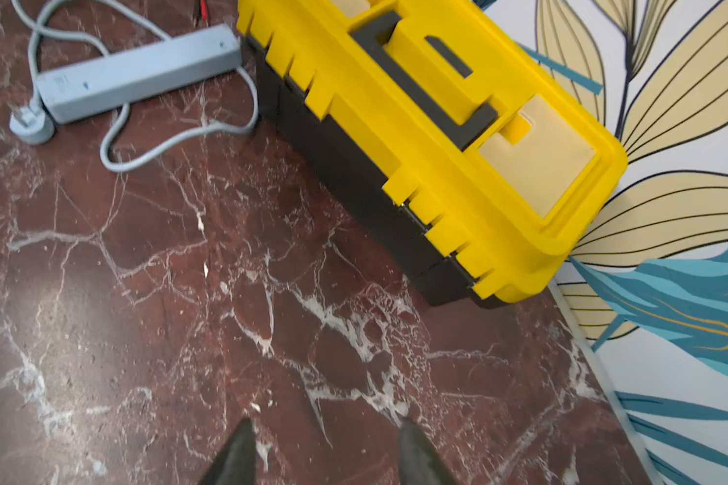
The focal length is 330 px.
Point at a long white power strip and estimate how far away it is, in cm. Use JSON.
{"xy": [81, 89], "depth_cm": 36.4}
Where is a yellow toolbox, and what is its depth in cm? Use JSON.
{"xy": [448, 143], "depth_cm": 24.6}
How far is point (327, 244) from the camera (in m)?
0.397
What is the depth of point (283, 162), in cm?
42.2
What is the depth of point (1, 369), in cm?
29.9
